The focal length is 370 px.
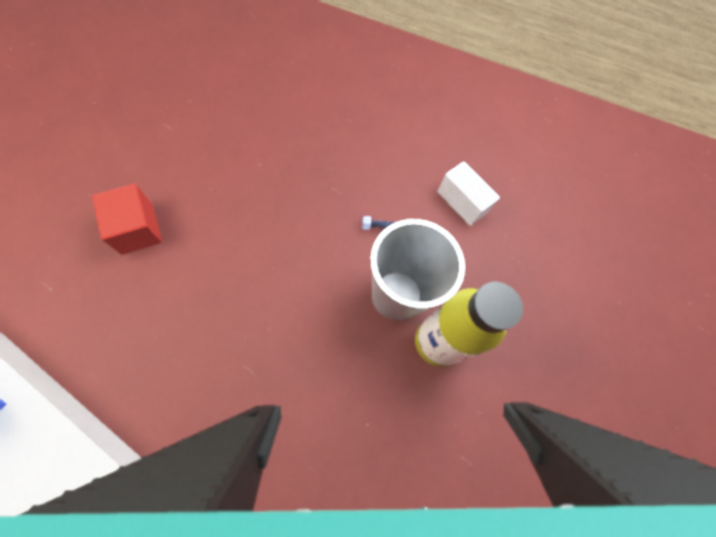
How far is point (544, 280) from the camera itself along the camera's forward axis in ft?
1.25

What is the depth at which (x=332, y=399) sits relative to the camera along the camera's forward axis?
1.056ft

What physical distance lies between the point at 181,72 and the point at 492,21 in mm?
1614

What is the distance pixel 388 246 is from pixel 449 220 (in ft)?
0.39

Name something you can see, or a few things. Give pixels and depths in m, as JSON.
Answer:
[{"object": "bottle", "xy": [469, 323], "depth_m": 0.242}, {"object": "cup", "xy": [414, 269], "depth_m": 0.348}, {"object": "block", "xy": [467, 193], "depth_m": 0.370}, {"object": "bolt", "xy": [376, 224], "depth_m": 0.377}]

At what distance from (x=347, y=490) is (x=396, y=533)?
29.9 centimetres

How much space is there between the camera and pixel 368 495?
29.8cm

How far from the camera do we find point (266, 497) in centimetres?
29.2

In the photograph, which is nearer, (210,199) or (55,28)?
(210,199)

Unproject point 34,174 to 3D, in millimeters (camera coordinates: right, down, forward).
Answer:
(-327, -95, 375)

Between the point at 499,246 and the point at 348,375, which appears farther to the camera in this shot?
the point at 499,246

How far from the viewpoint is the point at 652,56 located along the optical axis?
5.214 ft

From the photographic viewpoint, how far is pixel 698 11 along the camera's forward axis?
68.04 inches

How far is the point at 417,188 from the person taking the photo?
407 mm

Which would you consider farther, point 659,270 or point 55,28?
point 55,28

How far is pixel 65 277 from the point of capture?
0.34 metres

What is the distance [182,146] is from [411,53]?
1.007 feet

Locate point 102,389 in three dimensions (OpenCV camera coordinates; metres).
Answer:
(-0.213, 0.101, 0.310)
